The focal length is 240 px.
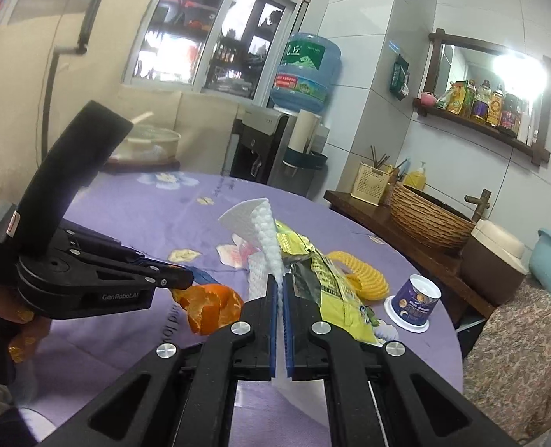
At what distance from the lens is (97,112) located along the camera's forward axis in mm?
77

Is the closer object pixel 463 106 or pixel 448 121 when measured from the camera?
pixel 463 106

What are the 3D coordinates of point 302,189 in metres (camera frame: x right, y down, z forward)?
(0.128, -0.159, 1.124)

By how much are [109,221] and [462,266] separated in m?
0.859

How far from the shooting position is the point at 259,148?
100.5 centimetres

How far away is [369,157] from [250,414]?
1.081 metres

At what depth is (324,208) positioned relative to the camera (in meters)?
0.690

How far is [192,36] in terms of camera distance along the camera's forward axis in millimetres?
848

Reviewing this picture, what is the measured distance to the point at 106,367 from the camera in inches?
5.56

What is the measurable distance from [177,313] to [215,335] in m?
0.189

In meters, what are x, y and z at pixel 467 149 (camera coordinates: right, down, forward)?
(0.894, -0.341, 0.809)

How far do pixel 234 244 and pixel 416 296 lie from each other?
299mm

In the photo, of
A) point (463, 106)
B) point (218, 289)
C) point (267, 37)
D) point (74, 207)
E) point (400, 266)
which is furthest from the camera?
point (267, 37)

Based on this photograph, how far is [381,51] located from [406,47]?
219mm

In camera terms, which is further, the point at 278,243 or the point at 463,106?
the point at 463,106

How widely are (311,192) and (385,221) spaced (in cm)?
42.5

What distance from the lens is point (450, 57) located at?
78.2cm

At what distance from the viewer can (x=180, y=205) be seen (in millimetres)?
455

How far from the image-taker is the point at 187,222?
41.0 cm

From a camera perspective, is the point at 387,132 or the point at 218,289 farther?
the point at 387,132

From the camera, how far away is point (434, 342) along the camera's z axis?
0.906ft

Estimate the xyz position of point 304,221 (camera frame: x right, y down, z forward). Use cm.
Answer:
(6.9, -0.4, 56.7)

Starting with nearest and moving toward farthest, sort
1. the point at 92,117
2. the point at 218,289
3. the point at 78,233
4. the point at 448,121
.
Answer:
the point at 92,117
the point at 78,233
the point at 218,289
the point at 448,121
